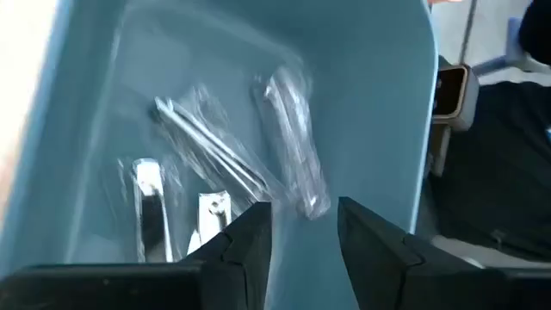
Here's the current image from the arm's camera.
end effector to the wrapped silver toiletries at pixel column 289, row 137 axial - 6.4cm
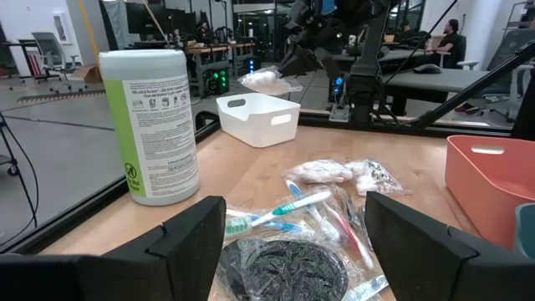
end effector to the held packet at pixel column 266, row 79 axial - 44.4cm
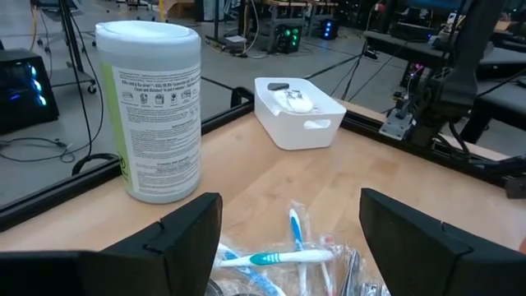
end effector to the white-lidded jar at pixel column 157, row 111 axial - 18.7cm
